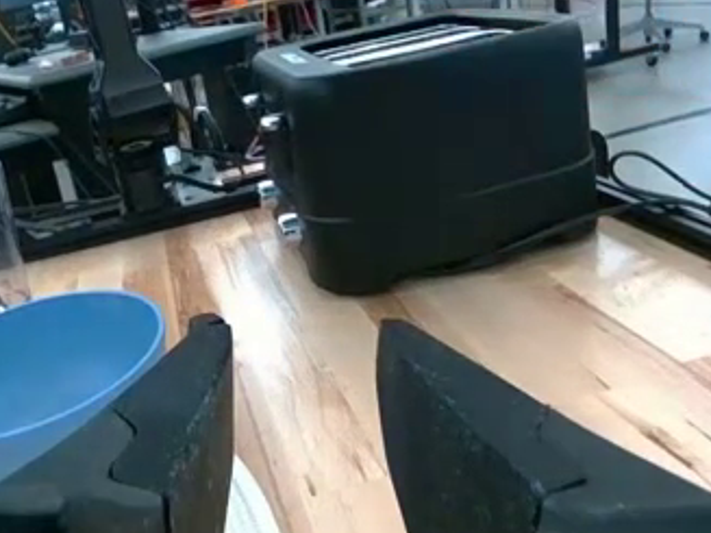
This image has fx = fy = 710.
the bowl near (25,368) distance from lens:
41.5 cm
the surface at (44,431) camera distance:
30.1 cm
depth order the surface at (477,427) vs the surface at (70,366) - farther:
the surface at (70,366)
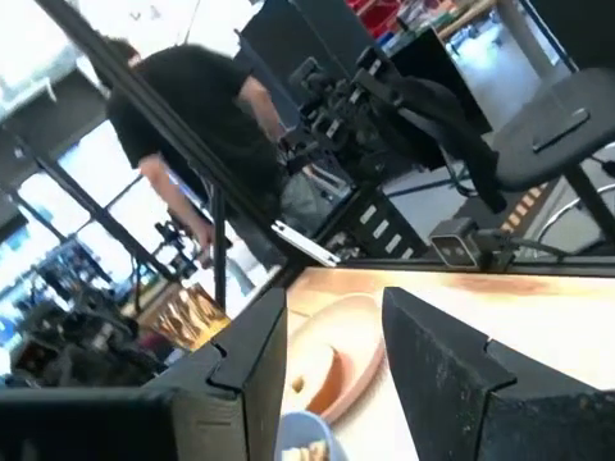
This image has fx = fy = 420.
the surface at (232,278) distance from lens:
80.3 cm
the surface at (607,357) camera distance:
29.4 cm
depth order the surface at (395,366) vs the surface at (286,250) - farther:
the surface at (286,250)
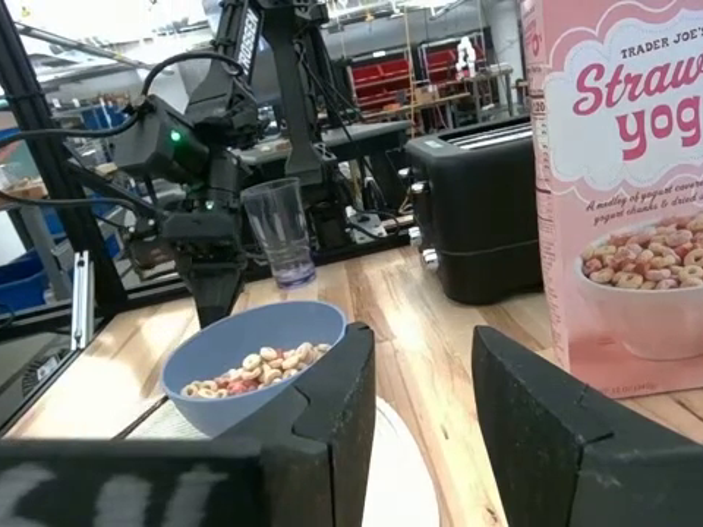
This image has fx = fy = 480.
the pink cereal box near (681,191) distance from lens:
26.3 cm
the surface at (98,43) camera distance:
395.0 cm
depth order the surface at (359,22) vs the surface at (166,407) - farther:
the surface at (359,22)
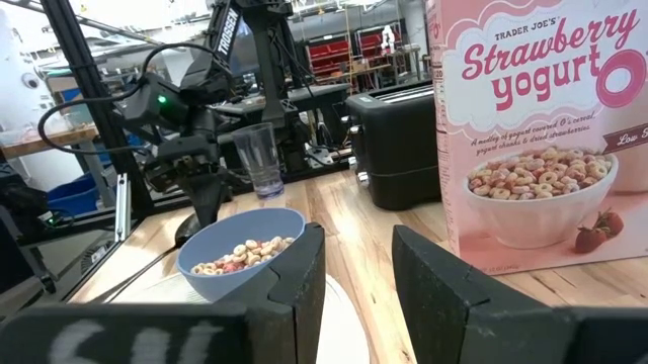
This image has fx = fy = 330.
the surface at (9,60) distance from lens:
200.2 cm
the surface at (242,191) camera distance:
75.5 cm
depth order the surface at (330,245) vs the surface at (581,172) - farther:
the surface at (330,245)
